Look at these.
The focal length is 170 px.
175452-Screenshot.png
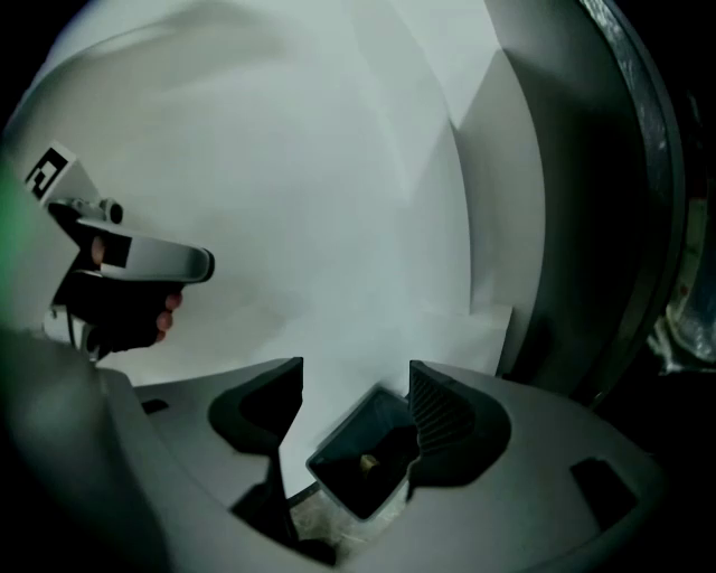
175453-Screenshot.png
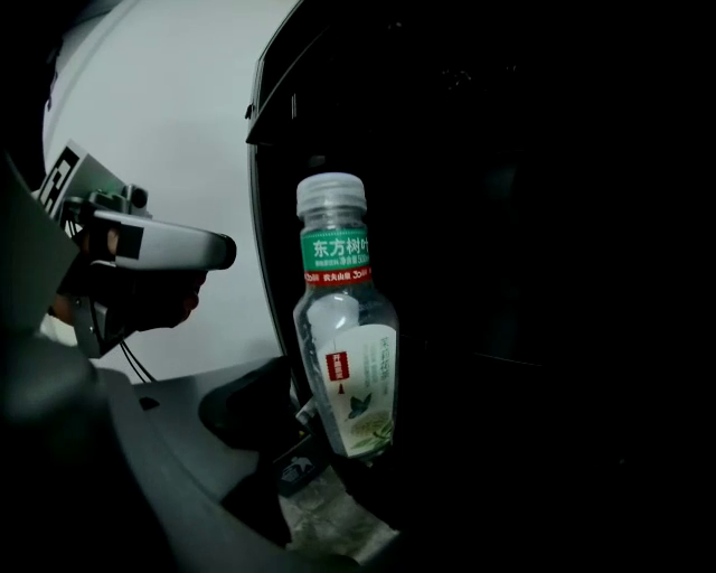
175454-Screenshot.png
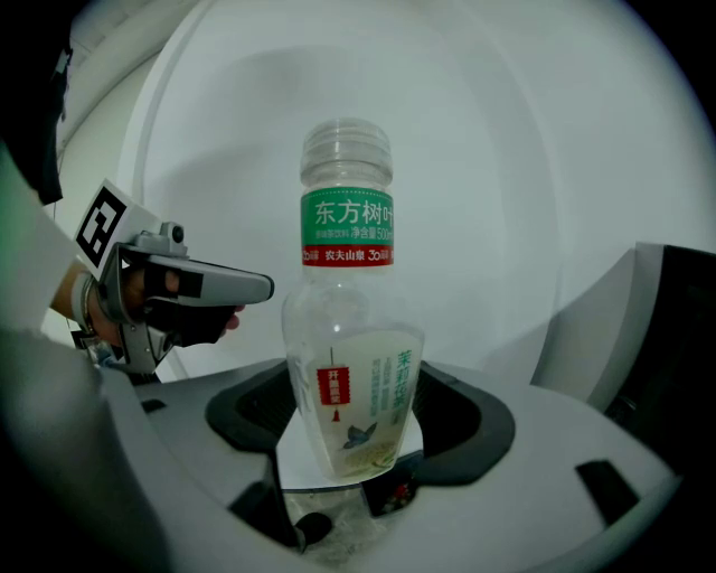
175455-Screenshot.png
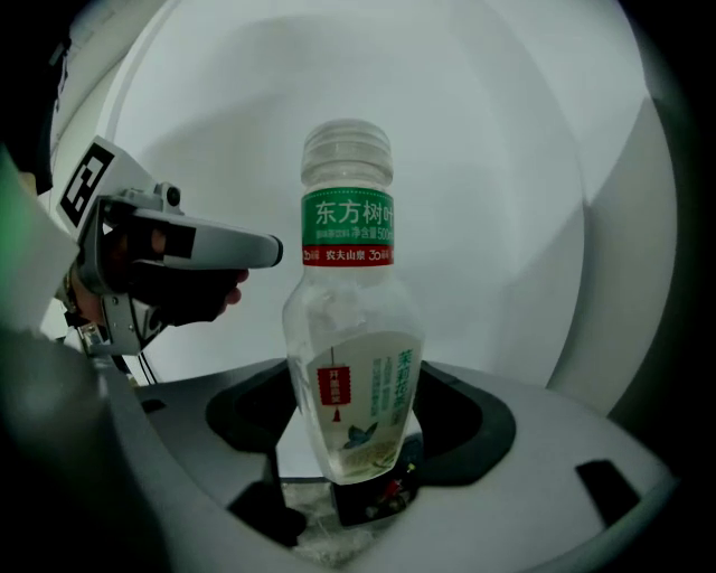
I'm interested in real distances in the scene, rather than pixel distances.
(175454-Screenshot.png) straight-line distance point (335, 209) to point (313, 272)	2.4 cm
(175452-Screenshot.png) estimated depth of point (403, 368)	47.6 cm
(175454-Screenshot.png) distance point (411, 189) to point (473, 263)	23.7 cm
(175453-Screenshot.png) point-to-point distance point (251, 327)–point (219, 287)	14.5 cm
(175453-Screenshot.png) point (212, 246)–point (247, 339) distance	46.6 cm
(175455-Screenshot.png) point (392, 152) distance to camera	22.6 cm
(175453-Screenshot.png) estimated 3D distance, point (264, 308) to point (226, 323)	11.8 cm
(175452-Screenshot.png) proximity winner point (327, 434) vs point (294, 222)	Point (294, 222)
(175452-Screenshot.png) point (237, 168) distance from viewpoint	17.8 cm
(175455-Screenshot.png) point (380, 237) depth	6.2 cm
